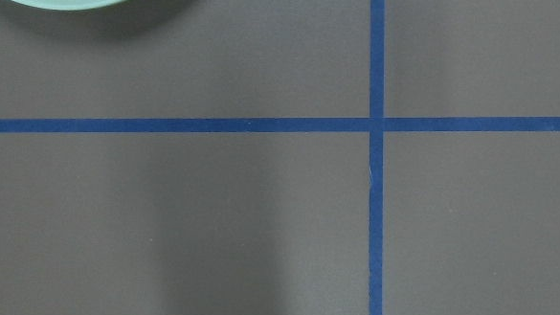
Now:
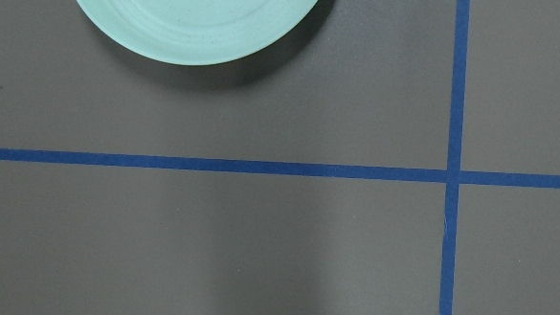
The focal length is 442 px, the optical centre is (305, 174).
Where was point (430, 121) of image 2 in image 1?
[350, 65]
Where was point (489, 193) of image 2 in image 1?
[416, 141]
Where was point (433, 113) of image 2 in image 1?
[353, 57]
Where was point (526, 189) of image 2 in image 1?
[454, 134]
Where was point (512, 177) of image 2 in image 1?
[439, 122]
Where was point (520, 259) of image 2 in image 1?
[450, 209]
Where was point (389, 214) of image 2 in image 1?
[311, 169]
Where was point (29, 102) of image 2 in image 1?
out of view
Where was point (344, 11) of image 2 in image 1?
out of view
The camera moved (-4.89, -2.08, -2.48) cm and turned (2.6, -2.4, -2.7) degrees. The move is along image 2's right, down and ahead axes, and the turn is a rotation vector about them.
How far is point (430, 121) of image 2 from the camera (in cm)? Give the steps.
Match in image 1: (350, 65)
Lens distortion: small
With the camera's turn undone = (350, 65) rotated by (-2.6, 2.4, 2.7) degrees = (373, 88)
Disparity in x = 373 - 430 = -57 px
Pixels from centre = 373 - 305 = 68 px
Depth = (focal length * move right - pixels from centre * move ahead) / disparity = (442 * (-4.89) - 68 * (-2.48)) / (-57) = (-2161.38 - (-168.64)) / (-57) = -1992.74 / (-57) = 35.0 cm
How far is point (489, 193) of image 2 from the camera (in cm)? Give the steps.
Match in image 1: (416, 141)
Lens distortion: small
With the camera's turn undone = (416, 141) rotated by (-2.6, 2.4, 2.7) degrees = (437, 167)
Disparity in x = 437 - 489 = -52 px
Pixels from centre = 437 - 305 = 132 px
Depth = (focal length * move right - pixels from centre * move ahead) / disparity = (442 * (-4.89) - 132 * (-2.48)) / (-52) = (-2161.38 - (-327.36)) / (-52) = -1834.02 / (-52) = 35.3 cm
